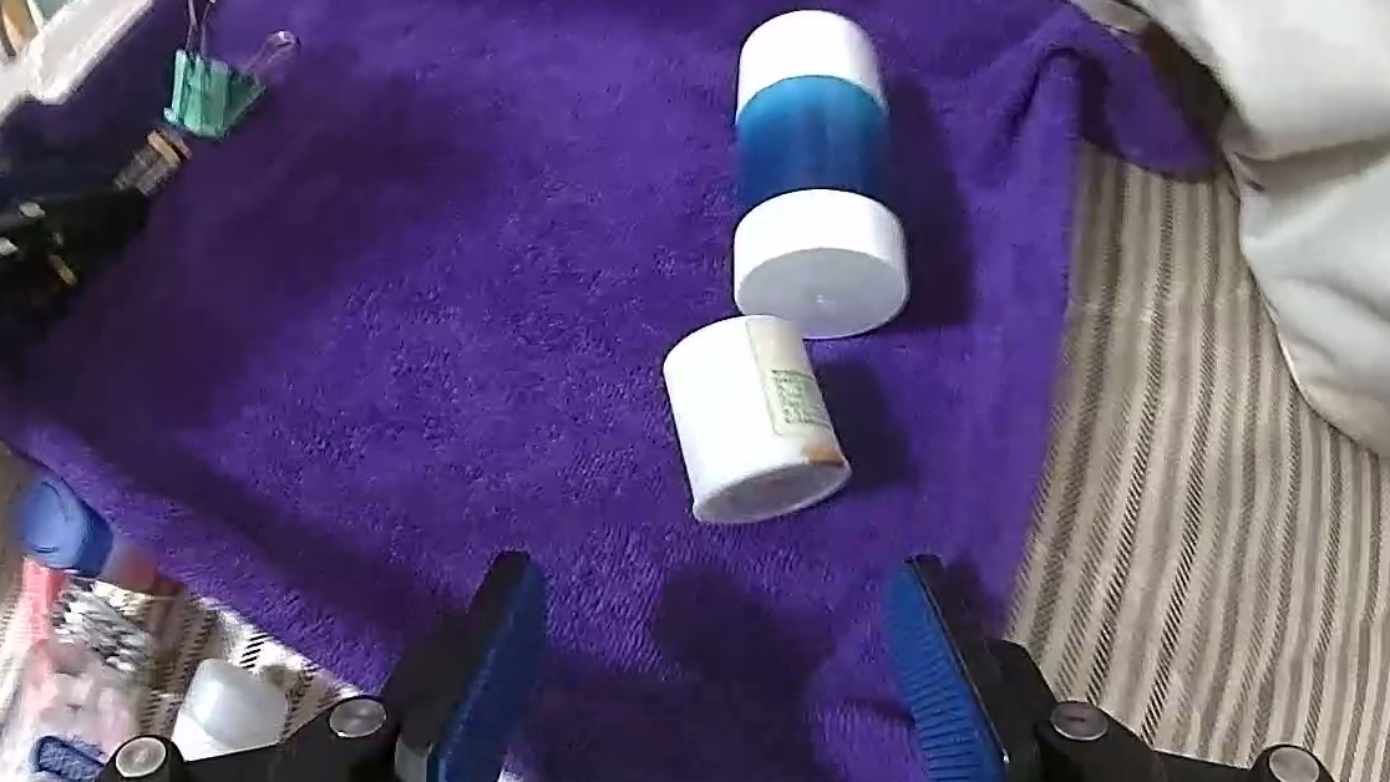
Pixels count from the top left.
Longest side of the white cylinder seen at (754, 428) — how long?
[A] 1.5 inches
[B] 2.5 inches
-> [A]
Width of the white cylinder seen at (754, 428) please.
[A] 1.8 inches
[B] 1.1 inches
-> [B]
